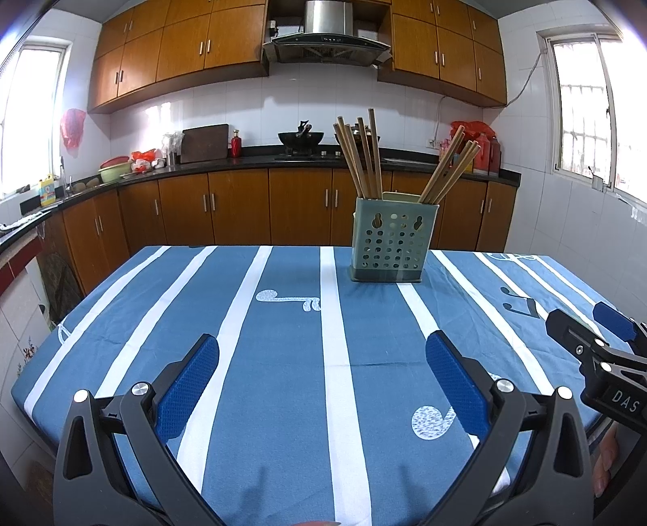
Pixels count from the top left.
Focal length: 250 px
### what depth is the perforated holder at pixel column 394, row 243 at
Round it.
Approximately 0.4 meters

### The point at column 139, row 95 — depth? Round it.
Approximately 1.3 meters

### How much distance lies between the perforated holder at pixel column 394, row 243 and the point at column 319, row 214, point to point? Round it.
Approximately 1.2 meters

